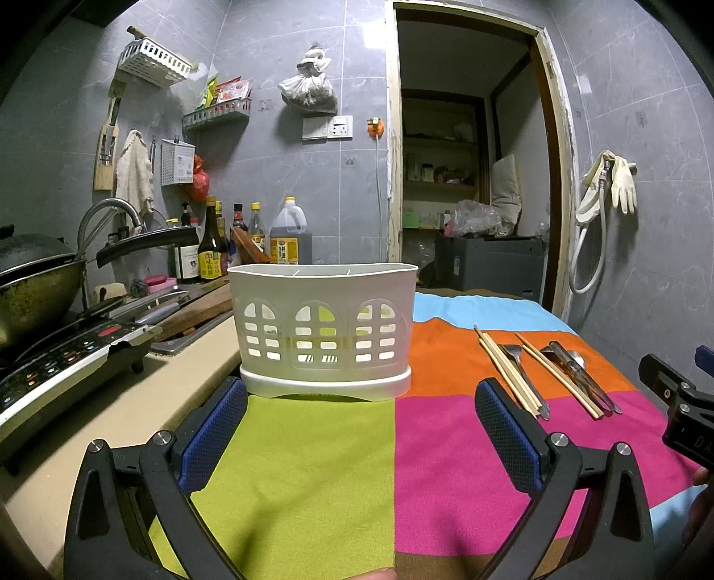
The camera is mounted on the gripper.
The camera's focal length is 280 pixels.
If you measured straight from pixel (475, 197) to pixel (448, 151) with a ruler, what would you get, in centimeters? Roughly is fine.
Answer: 44 cm
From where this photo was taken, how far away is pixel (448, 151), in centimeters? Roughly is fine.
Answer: 191 cm
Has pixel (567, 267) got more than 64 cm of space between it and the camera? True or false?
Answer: true
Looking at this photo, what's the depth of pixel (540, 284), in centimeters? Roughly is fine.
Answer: 125 cm
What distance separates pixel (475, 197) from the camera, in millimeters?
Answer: 1980 mm
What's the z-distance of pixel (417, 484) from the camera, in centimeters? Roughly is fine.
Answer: 15 cm
